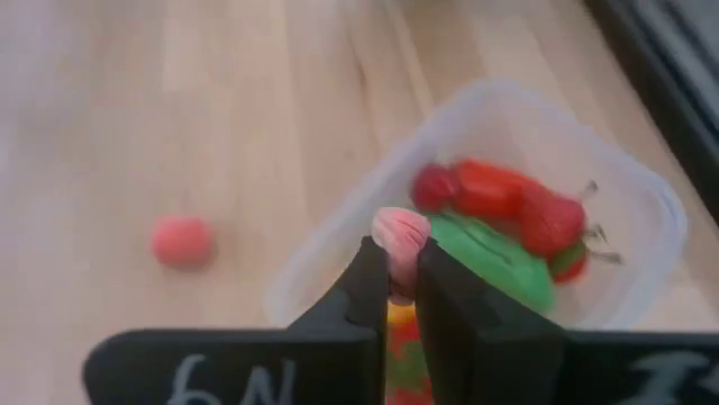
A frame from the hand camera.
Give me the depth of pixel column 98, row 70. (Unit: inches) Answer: It's roughly 10.3 inches from the lens.
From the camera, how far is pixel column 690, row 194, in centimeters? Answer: Close to 22.8 centimeters.
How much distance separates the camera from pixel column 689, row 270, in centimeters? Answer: I'd say 20.8 centimeters.
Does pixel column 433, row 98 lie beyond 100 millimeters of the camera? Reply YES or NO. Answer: YES.
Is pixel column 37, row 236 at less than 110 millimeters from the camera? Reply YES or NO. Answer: NO.
